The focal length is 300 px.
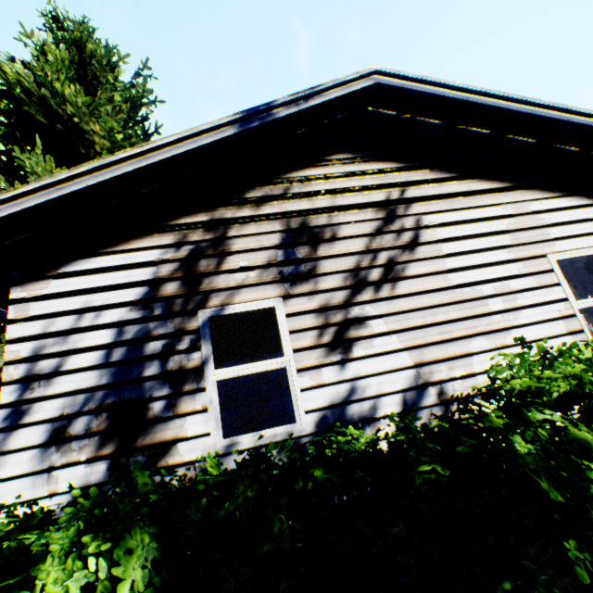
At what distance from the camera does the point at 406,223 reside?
171 inches

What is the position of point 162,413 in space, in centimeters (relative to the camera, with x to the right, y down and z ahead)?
(-146, 127, 322)

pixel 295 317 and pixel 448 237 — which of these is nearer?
pixel 295 317

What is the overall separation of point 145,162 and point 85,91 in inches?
505

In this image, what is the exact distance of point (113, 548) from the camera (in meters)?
1.46

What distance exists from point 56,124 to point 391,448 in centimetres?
1440

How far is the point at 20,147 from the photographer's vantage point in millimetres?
11125

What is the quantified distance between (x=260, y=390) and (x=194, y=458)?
33.0 feet

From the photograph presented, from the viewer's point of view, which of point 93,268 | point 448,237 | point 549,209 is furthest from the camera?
point 549,209

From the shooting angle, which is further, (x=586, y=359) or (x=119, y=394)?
(x=119, y=394)

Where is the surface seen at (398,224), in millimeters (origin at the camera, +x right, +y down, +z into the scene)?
(1491, -1045, 4316)

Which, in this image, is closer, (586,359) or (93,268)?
(586,359)

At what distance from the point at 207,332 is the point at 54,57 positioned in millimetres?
14847

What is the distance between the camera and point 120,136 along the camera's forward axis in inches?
453

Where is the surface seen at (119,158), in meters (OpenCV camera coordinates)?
(-2.09, -1.63, 3.51)

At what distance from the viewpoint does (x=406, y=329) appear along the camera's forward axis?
381cm

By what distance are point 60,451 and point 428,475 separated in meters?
3.49

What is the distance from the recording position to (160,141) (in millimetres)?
3635

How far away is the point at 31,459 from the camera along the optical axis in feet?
9.76

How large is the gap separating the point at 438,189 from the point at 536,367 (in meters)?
3.16

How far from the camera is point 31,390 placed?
10.4 feet

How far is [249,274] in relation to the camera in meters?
3.84

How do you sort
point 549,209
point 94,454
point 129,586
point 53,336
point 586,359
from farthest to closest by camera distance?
point 549,209 > point 53,336 > point 94,454 > point 586,359 > point 129,586
